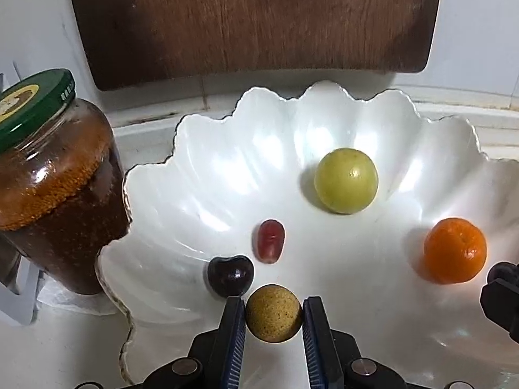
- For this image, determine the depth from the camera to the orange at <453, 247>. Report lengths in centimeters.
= 18.4
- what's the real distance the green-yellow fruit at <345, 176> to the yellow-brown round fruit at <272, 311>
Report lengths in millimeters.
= 134
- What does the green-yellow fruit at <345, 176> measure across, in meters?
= 0.047
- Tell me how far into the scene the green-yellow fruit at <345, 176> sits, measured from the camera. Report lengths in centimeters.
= 22.0
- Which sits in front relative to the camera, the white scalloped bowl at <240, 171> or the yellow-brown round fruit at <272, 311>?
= yellow-brown round fruit
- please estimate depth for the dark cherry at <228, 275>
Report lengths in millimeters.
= 192
